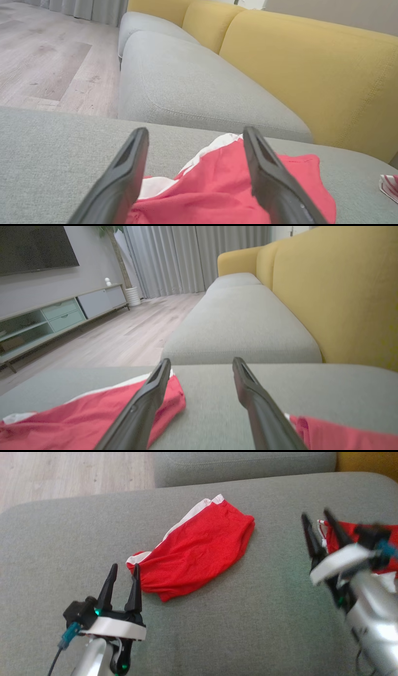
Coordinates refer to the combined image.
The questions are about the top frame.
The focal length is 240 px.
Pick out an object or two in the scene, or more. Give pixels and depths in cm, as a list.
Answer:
- shorts (214, 218): 19.3 cm
- yellow back cushions (322, 71): 83.9 cm

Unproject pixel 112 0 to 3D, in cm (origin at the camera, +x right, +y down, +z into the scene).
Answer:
(-115.8, -149.3, 320.5)

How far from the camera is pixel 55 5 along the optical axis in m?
3.027

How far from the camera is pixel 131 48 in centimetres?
117.0

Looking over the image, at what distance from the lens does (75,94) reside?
1.197m

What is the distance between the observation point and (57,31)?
2.201 meters

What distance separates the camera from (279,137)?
69.2 centimetres

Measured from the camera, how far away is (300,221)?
0.065 m

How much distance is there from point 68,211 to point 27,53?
5.602 feet

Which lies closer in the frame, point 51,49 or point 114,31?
point 51,49

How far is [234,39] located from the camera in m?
1.514

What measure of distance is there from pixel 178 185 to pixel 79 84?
1323 millimetres

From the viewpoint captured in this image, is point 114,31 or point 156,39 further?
point 114,31

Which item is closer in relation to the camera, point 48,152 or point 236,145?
point 48,152

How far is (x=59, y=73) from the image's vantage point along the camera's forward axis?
1372 millimetres

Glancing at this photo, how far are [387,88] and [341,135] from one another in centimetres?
18.2

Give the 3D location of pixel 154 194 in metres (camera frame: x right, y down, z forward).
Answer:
(-0.035, 0.065, 0.186)

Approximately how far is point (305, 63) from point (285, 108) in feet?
0.729
